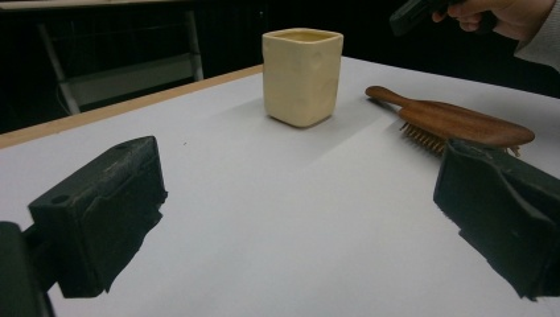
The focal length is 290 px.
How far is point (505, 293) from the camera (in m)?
0.19
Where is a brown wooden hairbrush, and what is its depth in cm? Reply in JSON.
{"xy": [456, 122], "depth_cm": 31.1}
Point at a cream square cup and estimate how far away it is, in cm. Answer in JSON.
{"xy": [303, 75], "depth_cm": 33.5}
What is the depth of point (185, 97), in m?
0.48
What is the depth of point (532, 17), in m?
0.33
